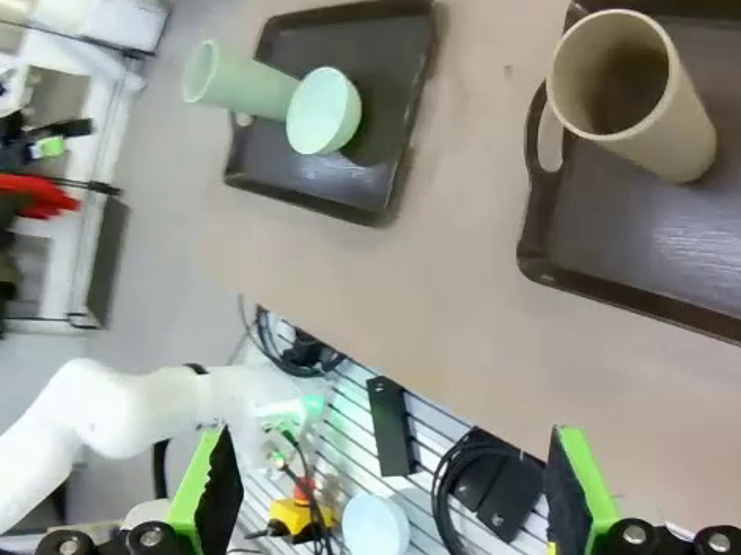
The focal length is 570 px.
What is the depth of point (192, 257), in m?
2.844
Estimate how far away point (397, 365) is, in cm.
63.7
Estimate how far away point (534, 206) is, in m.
0.506
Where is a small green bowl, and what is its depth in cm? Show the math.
Pixel: (323, 117)
Edge pixels: (311, 155), (339, 71)
Size in the image = sqrt((339 - 311)^2 + (155 - 71)^2) = 89 px
Actual size: about 11.0 cm
Depth = focal length * actual size / size in the image = 570 * 11.0 / 89 = 70.4 cm
